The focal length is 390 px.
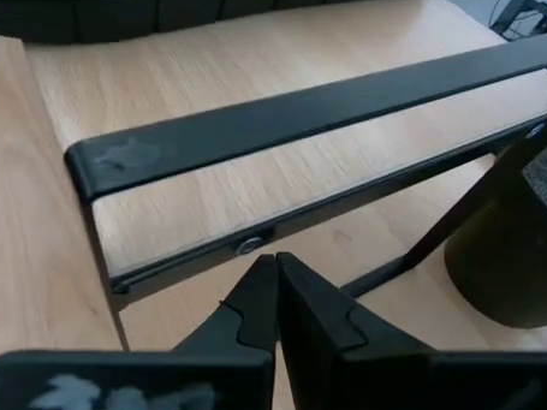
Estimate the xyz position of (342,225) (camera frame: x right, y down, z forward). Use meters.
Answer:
(0.049, 0.015, 0.289)

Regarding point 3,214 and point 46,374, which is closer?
point 46,374

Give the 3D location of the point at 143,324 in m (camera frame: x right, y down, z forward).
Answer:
(-0.073, 0.067, 0.213)

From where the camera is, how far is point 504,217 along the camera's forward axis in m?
0.230

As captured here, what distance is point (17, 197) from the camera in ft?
0.777

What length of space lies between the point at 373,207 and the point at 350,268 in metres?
0.061

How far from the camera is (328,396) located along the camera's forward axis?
0.207 feet

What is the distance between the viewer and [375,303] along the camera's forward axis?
258mm

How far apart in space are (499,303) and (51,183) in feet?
0.992

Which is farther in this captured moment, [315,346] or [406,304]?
[406,304]

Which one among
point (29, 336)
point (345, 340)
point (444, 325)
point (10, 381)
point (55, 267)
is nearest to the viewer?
point (10, 381)

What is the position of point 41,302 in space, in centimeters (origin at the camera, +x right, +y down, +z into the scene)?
(-12.9, 5.4, 20.4)

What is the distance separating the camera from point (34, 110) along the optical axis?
28.2cm

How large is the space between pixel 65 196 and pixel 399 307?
231 millimetres

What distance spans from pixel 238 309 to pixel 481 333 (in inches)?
9.77

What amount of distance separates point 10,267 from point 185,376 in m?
0.229

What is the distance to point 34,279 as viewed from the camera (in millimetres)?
210

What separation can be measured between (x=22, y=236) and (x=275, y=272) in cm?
20.3

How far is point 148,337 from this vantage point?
0.687 ft

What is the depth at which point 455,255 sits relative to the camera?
281 mm

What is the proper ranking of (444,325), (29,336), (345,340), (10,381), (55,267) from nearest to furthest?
1. (10,381)
2. (345,340)
3. (29,336)
4. (55,267)
5. (444,325)

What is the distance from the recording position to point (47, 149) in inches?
10.39
